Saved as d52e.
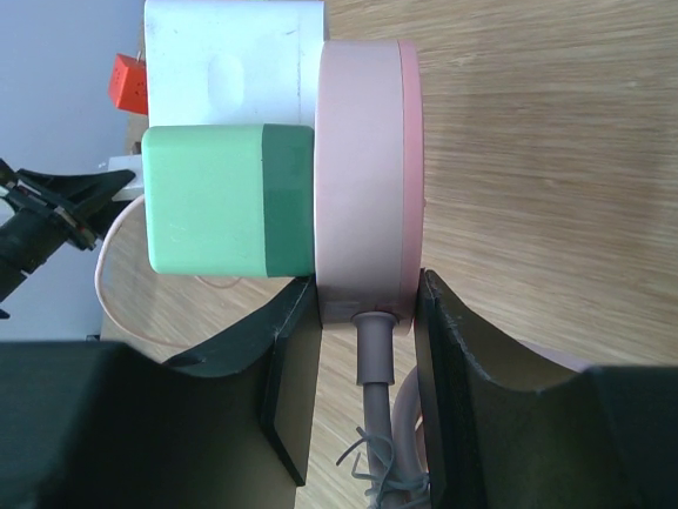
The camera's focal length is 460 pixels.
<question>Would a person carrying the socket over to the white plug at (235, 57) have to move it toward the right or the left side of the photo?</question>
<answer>left</answer>
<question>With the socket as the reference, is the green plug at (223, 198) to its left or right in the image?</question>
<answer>left</answer>
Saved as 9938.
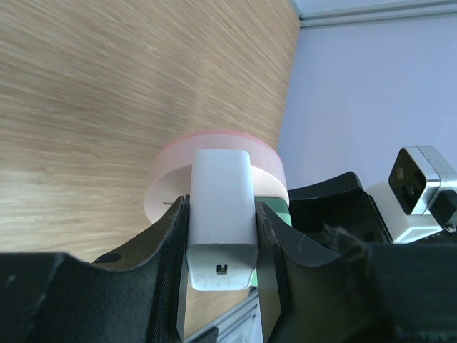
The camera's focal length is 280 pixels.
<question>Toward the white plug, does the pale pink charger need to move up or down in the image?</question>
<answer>down</answer>
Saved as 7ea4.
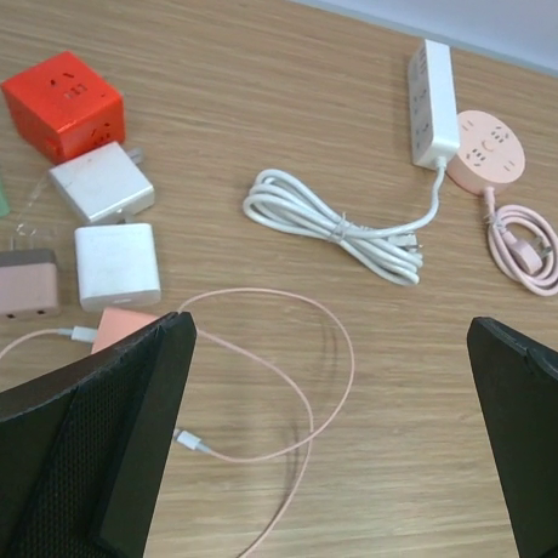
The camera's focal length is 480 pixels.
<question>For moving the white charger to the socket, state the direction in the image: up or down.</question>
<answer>up</answer>
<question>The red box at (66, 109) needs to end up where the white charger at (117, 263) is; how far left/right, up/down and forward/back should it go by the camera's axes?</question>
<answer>3.9 cm right, 11.2 cm down and 0.2 cm back</answer>
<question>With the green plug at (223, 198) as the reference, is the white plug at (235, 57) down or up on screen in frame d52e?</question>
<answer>up</answer>
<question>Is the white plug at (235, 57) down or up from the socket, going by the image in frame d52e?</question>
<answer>up</answer>
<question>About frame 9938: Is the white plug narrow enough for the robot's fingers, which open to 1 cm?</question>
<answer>no</answer>
